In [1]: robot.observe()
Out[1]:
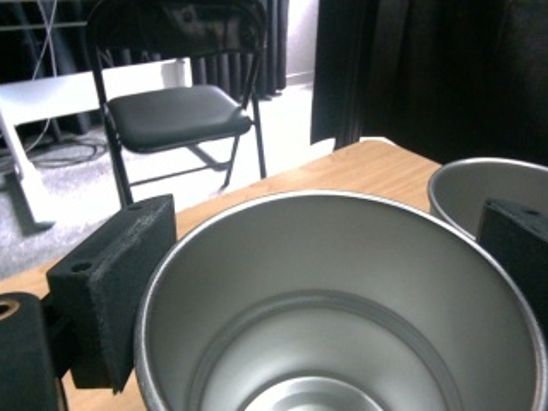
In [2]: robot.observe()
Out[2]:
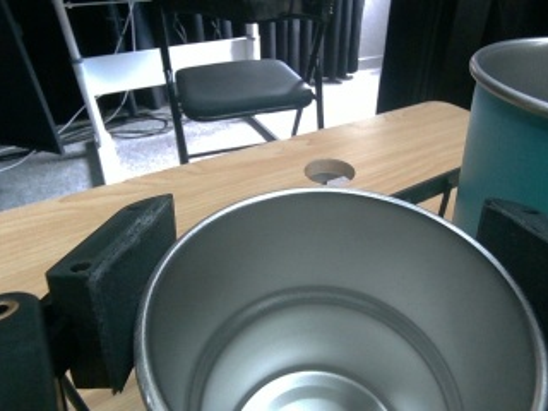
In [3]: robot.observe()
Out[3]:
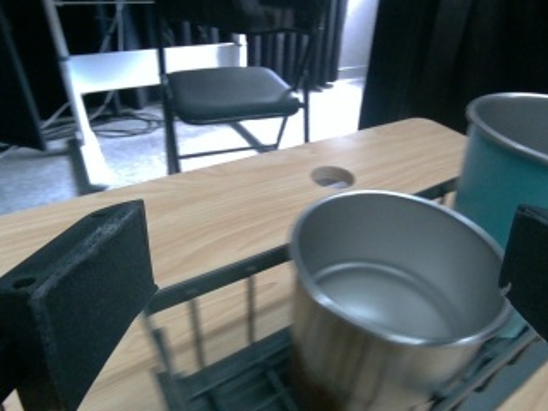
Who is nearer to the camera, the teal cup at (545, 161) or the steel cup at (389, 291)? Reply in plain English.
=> The teal cup, it seems.
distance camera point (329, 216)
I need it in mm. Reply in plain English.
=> Point (329, 216) sits about 158 millimetres away.
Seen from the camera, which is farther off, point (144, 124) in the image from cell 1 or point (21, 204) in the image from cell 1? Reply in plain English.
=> Point (21, 204) in the image from cell 1 is further.
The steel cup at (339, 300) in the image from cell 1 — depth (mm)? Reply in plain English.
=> The camera is 102 millimetres from the steel cup at (339, 300) in the image from cell 1.
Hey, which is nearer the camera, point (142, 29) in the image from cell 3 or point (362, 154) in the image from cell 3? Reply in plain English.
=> Looks like point (362, 154) in the image from cell 3.
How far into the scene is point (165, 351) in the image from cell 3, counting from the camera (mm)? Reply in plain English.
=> Depth: 133 millimetres.
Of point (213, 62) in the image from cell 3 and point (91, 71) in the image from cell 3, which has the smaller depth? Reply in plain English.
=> The nearer one is point (91, 71) in the image from cell 3.
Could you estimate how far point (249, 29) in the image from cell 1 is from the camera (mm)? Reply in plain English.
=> That's 944 millimetres.
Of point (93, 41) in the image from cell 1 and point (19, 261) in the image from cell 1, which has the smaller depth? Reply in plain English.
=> Point (93, 41) in the image from cell 1 is in front.
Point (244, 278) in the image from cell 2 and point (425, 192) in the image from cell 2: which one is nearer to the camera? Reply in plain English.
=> Point (244, 278) in the image from cell 2, I think.
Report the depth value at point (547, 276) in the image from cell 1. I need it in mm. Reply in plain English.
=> That's 71 millimetres.
